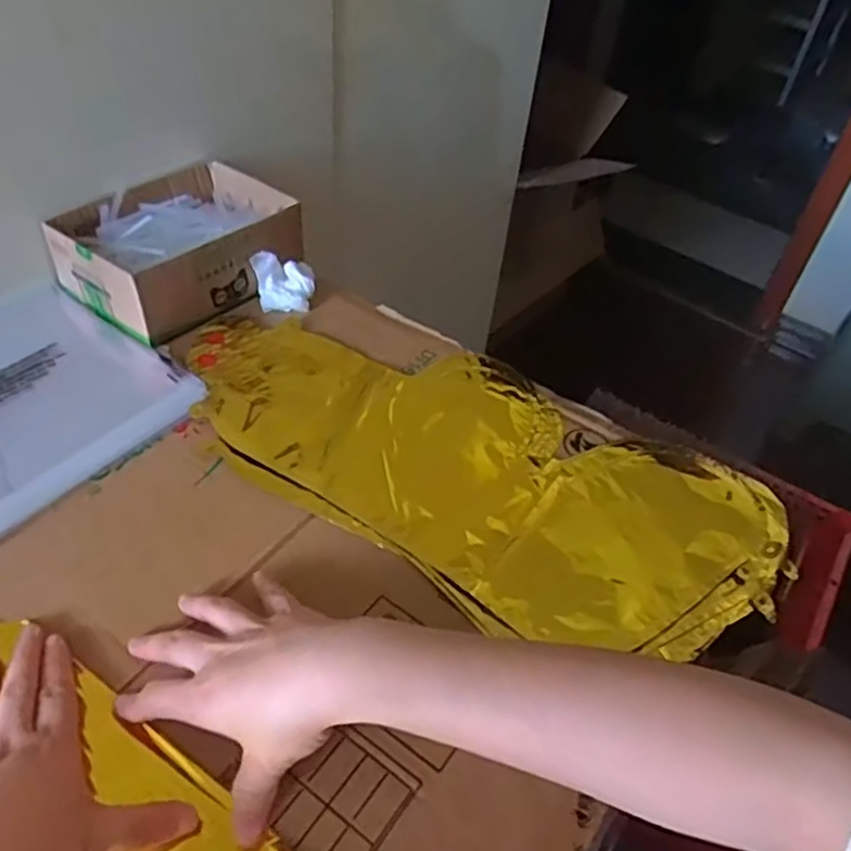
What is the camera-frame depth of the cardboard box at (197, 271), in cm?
65.5
